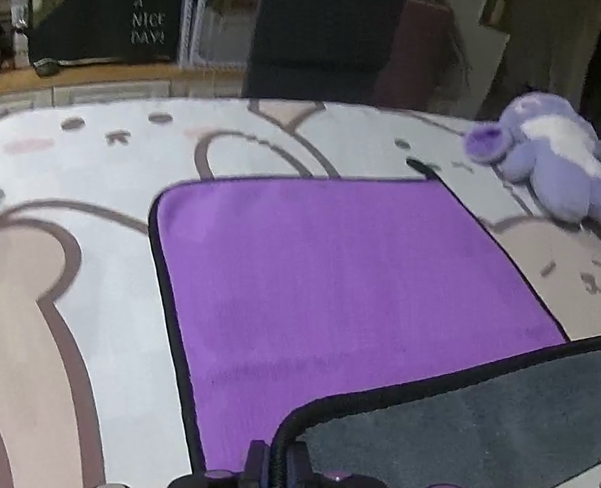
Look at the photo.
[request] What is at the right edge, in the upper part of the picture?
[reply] It is a purple and white plush toy.
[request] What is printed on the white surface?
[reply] Cartoon animals with simple faces
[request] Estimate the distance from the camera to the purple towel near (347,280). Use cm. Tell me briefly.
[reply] Its depth is about 33.3 centimeters.
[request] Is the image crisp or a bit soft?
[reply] A bit soft and grainy
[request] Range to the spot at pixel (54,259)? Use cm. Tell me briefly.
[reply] 29.9 centimeters or so.
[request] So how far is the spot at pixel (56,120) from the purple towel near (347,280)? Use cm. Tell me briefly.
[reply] It comes to 33.4 centimeters.
